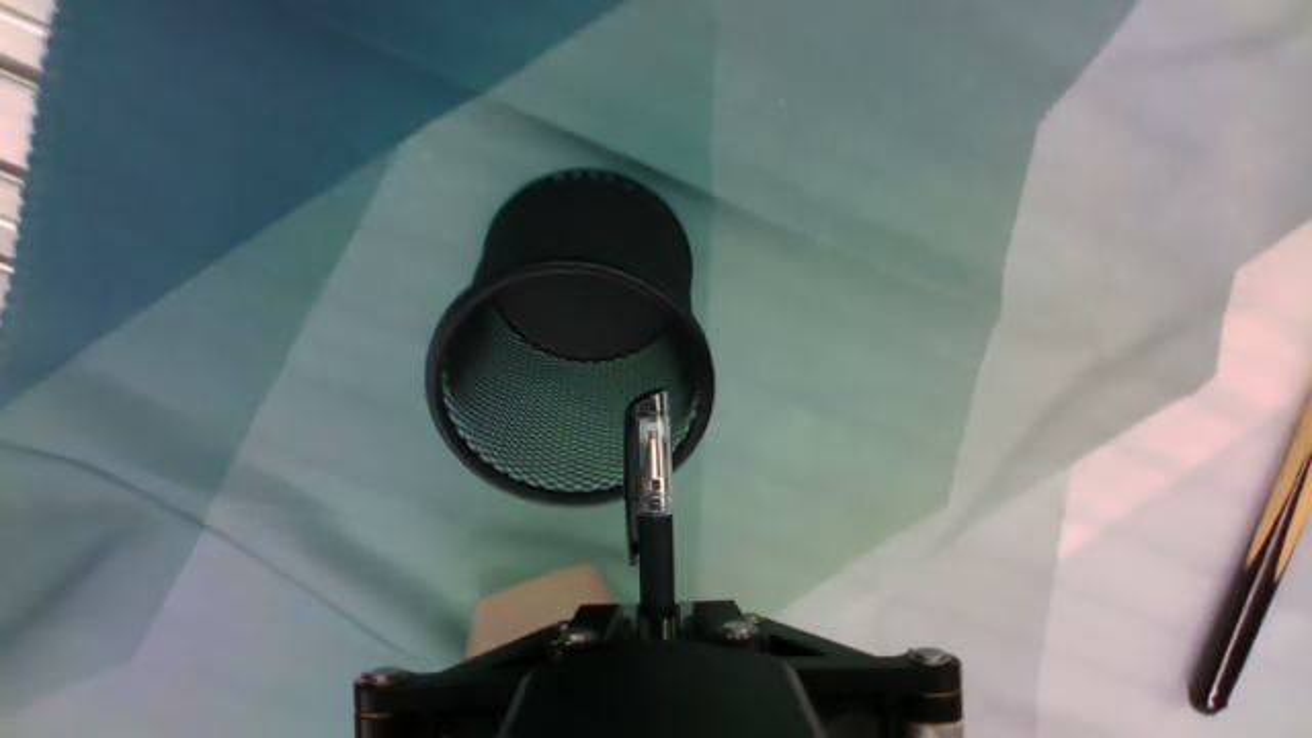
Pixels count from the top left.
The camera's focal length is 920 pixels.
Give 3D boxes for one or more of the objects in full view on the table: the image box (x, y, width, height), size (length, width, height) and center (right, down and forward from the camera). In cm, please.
1. black mesh pen holder: [426, 170, 287, 334], [8.7, 8.6, 9.6], [-2.7, -1.6, 33.2] cm

